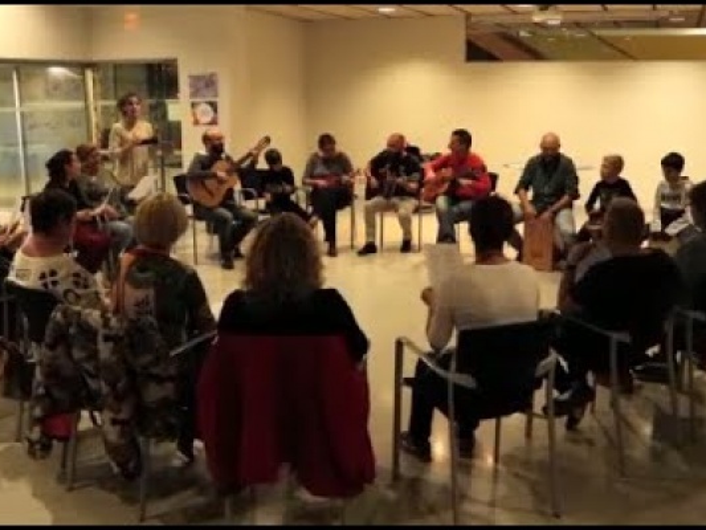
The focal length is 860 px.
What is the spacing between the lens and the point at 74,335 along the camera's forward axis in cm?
301

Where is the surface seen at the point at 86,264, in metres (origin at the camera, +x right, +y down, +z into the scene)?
(-1.37, 0.00, 4.51)

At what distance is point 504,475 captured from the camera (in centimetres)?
325

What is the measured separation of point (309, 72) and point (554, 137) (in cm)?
585

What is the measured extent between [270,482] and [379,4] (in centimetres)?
791

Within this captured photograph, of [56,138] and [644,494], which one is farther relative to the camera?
[56,138]

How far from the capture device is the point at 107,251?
194 inches

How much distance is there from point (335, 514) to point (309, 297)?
834 mm

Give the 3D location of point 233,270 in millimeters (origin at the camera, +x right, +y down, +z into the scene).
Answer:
(-969, 48, 7065)

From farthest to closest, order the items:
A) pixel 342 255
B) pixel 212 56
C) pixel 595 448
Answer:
pixel 212 56
pixel 342 255
pixel 595 448

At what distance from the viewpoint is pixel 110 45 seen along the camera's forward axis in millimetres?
10152

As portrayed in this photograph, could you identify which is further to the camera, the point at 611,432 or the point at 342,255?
the point at 342,255

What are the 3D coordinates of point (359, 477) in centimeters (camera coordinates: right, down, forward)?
(2, 66, 267)

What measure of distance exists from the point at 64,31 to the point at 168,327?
775 cm

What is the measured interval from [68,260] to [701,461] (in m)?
2.65

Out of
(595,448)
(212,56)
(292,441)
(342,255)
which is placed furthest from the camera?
(212,56)

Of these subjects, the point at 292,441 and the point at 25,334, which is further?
the point at 25,334

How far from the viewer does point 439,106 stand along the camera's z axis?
1132 cm

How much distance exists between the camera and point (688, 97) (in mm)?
10492

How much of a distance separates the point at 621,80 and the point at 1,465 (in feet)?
30.2

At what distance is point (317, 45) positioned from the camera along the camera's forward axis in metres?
11.7

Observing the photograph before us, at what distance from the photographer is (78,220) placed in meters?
4.80

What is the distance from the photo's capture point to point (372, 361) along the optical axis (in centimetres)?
465
